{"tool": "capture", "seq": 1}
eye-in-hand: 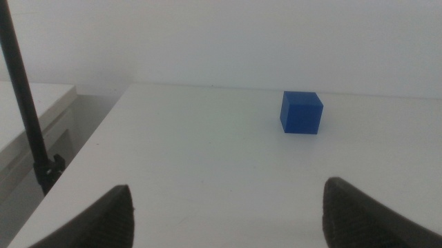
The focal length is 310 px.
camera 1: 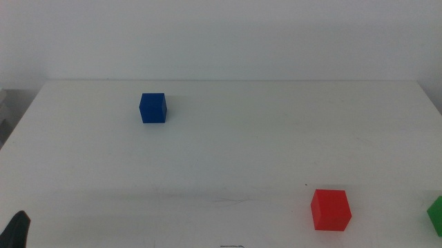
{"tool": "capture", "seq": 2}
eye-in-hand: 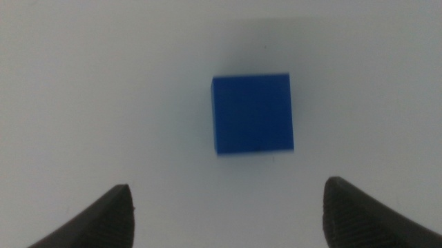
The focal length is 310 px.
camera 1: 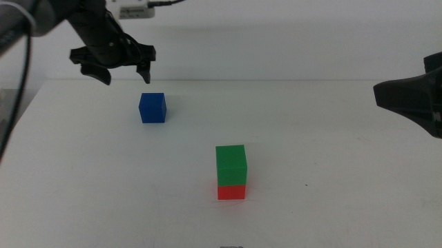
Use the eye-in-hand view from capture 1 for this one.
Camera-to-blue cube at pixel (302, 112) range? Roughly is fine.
467 mm
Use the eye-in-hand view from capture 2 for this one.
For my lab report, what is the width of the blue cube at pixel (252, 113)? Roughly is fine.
52 mm
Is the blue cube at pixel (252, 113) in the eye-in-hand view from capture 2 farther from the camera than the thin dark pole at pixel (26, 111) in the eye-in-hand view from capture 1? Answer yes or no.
no
